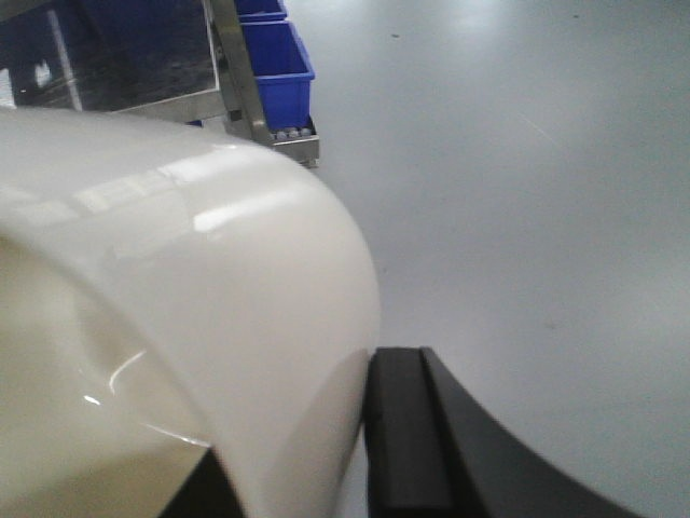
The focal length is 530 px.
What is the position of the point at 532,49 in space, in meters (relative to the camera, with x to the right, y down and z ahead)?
(0.819, -0.828, 2.308)

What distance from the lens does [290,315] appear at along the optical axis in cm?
10.0

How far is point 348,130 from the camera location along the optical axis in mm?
1913

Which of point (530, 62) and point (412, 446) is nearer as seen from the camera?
point (412, 446)

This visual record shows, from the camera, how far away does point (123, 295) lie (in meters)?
0.07

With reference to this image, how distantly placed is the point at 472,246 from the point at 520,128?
0.62 meters

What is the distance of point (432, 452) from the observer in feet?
0.28

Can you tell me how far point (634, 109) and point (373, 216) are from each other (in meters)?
1.08

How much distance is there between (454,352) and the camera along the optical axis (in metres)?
1.27

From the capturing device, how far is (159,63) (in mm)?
790

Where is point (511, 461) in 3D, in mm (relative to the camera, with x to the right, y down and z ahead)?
(24, 32, 77)

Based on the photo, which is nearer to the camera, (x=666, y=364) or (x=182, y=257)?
(x=182, y=257)

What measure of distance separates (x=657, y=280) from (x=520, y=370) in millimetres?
489

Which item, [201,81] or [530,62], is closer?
[201,81]

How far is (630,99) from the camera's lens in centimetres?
197.1

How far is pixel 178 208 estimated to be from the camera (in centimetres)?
9.0

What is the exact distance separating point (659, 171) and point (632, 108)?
0.35m

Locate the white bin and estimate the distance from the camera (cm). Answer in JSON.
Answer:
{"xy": [182, 314], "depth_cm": 7.9}
